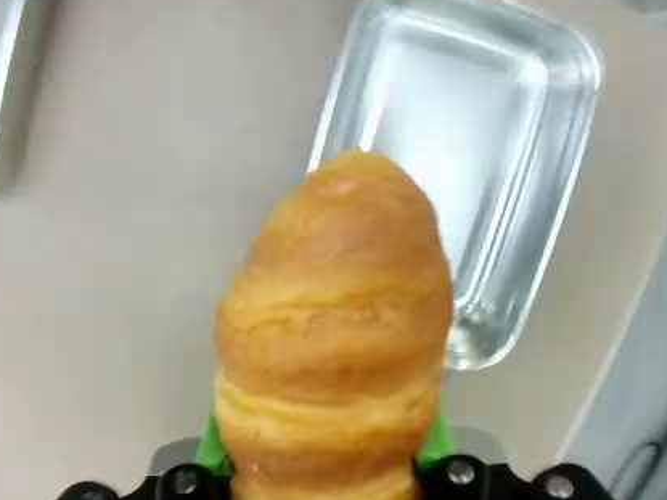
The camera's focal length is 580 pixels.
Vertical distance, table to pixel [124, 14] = 0.000 m.
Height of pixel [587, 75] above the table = 0.047 m.
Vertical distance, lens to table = 0.330 m.
